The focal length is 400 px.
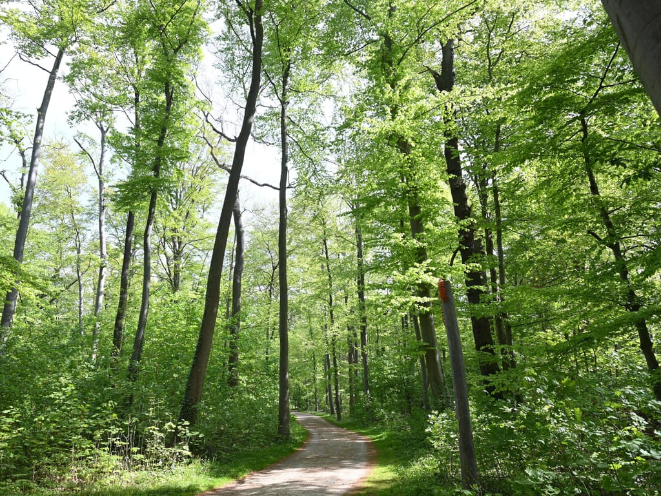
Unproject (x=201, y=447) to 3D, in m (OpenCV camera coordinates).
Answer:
(-3.12, 4.76, 9.31)

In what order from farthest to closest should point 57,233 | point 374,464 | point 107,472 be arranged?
point 57,233 > point 374,464 > point 107,472

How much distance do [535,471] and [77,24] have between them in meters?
17.7

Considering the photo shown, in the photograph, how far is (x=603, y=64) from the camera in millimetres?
6384

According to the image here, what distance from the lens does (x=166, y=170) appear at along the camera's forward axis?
557 inches

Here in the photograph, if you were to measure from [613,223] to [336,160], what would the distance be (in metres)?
10.9

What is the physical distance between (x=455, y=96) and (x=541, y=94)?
4.01 m

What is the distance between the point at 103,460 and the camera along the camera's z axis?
702 centimetres

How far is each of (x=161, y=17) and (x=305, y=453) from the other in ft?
48.9

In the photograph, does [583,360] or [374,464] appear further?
[374,464]

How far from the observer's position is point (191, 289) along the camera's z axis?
2175 centimetres

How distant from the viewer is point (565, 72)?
6.19 meters

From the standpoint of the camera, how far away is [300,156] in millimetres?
15767

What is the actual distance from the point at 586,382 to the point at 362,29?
12.6 meters

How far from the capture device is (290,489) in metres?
7.17

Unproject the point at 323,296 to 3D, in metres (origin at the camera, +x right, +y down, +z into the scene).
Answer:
(-0.55, 2.93, 24.47)

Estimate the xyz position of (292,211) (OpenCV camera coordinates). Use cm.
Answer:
(-241, -223, 2446)

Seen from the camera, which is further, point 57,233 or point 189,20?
point 57,233

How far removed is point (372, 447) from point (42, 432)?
9.24m

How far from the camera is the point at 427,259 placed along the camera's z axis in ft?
36.2

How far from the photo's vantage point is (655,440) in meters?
4.65

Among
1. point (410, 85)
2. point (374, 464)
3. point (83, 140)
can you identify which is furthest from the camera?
point (83, 140)

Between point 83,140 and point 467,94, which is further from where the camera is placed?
point 83,140
